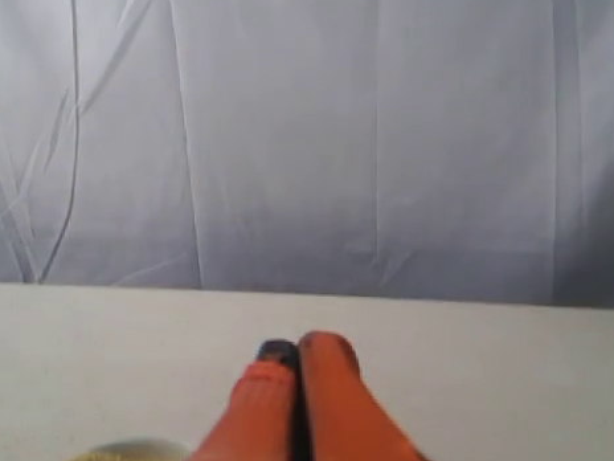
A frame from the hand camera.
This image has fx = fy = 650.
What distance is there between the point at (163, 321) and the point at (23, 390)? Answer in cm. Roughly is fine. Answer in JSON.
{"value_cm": 16}
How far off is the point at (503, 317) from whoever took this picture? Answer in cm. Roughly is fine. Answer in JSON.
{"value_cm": 73}
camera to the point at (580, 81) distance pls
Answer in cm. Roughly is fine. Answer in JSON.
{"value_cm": 74}
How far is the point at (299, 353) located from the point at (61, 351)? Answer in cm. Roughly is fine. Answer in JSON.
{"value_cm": 62}
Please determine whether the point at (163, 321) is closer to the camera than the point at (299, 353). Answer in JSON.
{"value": false}
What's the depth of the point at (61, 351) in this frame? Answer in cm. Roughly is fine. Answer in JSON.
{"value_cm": 67}
